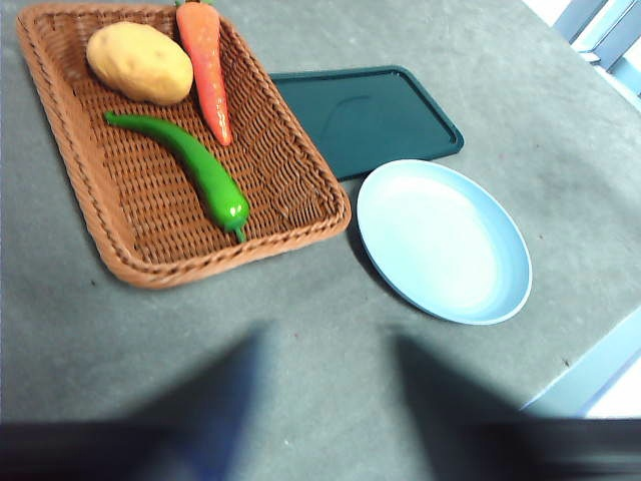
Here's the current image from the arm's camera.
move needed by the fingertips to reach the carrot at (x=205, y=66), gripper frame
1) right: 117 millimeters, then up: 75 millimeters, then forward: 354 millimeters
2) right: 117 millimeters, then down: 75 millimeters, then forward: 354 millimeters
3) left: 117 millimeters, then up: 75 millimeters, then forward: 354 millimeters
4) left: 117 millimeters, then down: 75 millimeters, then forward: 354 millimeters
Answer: 3
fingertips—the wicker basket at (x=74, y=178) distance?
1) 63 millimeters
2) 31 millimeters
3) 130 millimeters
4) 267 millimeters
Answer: 4
